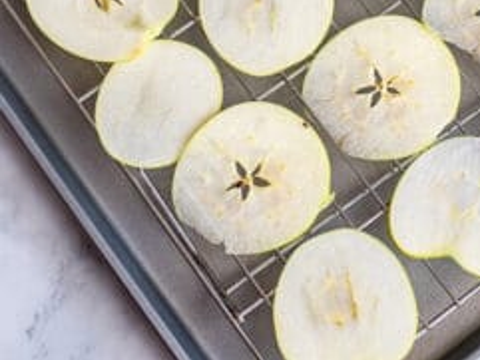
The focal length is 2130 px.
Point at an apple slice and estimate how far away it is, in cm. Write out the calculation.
Position in the image: (251, 178)
Edge pixels: (180, 217), (319, 140)
Size in pixels = sqrt((319 - 180)^2 + (217 - 140)^2) = 159 px
True size ≈ 8.0 cm
Depth = focal length * true size / size in pixels = 2130 * 8.0 / 159 = 107.2 cm
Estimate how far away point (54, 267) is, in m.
1.086
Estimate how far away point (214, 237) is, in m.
1.060
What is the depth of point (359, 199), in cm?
108.2
